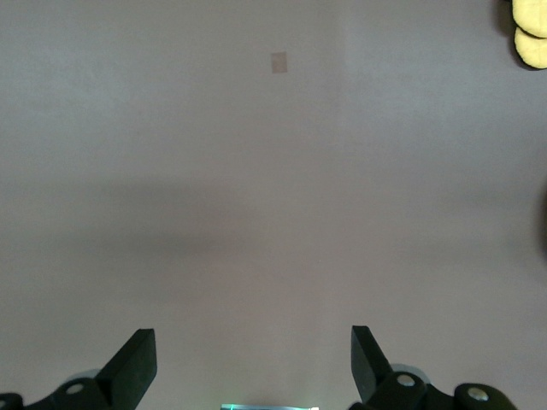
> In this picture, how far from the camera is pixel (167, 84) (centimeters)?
approx. 52.2 centimeters
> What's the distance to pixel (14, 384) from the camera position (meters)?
approx. 0.657 meters
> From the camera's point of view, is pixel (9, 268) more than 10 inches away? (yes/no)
yes
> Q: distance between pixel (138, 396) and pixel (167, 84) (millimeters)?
approx. 492 millimeters
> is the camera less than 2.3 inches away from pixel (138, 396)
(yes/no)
no
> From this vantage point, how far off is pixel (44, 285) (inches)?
approx. 23.9 inches
